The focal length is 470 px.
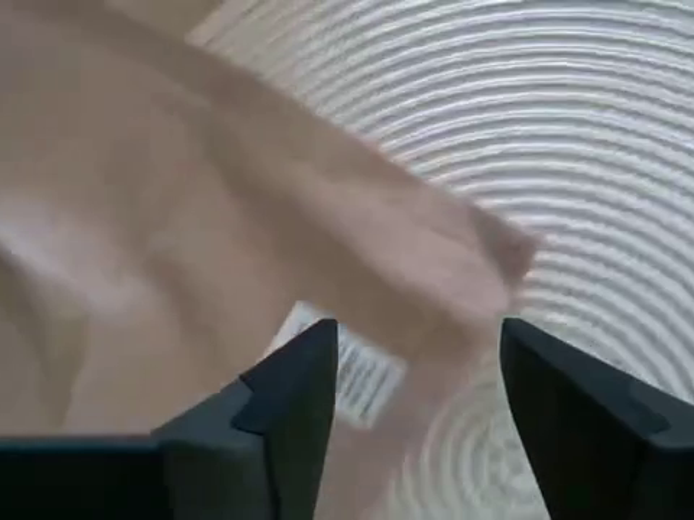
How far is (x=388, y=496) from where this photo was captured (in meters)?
0.144

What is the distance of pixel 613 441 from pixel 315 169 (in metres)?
0.121

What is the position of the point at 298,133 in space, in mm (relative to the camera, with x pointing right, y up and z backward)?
(-16, 43, -162)

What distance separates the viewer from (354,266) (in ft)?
0.500

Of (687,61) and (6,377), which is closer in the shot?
(687,61)

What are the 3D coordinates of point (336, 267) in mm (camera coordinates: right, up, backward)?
(-3, -3, -154)

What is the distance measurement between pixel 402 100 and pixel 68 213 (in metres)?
0.133

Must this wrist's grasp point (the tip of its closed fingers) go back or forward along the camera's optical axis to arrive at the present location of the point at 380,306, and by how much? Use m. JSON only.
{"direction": "forward", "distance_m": 0.041}

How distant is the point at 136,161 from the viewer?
17.9cm

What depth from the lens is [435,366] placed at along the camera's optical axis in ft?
0.468

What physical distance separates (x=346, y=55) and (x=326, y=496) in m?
0.145

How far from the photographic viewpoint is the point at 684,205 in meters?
0.126

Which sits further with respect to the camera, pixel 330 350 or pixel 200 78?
pixel 200 78

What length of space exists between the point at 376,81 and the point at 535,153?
0.187ft

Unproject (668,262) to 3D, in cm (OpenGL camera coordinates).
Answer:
(9.1, -0.1, -12.6)

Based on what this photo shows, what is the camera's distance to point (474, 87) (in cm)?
14.6

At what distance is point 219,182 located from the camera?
6.65 inches

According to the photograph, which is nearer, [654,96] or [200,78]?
[654,96]

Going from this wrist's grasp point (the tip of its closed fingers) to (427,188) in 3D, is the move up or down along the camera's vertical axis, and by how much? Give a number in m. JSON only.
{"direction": "up", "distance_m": 0.041}

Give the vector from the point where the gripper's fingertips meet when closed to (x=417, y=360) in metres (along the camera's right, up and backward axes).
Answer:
(0.003, -0.013, -0.036)

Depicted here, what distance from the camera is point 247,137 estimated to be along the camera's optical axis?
6.57 inches

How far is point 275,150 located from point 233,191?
2.0 cm

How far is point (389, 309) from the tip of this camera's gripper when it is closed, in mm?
40

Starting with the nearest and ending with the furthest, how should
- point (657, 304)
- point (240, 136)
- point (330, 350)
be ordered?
point (330, 350)
point (657, 304)
point (240, 136)

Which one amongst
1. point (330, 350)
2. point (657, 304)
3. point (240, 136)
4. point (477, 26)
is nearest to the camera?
point (330, 350)

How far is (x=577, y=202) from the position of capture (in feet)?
0.440

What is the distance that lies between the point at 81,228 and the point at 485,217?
5.85 inches
